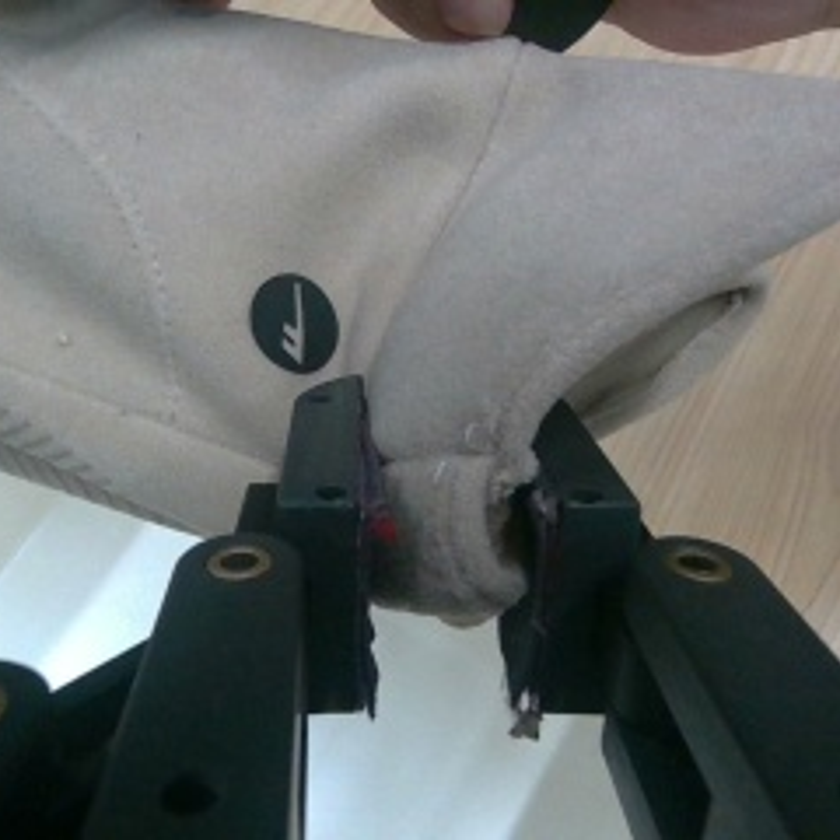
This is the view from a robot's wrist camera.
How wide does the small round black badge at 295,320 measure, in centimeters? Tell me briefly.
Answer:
The width across the small round black badge at 295,320 works out to 1.2 centimeters.
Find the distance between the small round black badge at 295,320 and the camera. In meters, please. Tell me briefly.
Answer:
The small round black badge at 295,320 has a depth from the camera of 0.109 meters.
